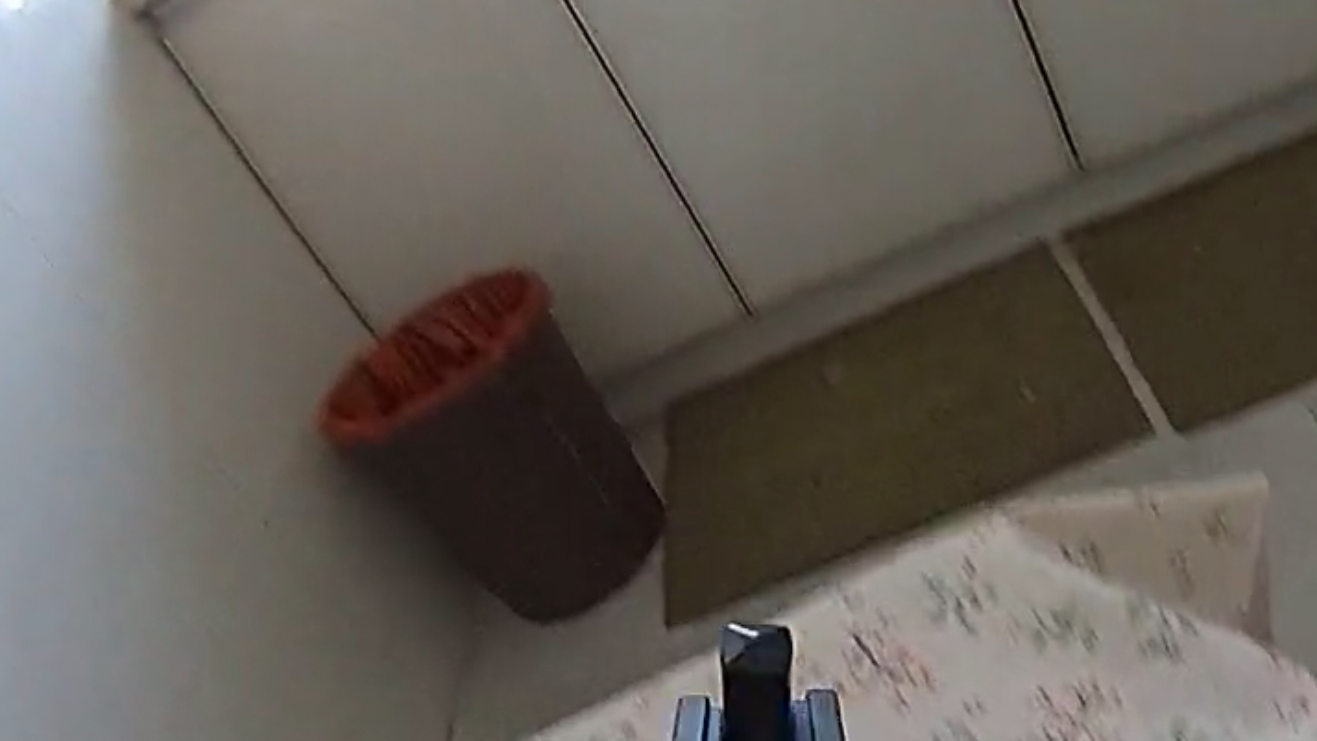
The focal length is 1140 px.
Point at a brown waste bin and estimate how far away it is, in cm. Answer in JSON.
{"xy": [475, 414], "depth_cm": 100.2}
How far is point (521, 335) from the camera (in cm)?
101.3
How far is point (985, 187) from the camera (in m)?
1.189
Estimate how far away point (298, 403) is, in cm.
108.3
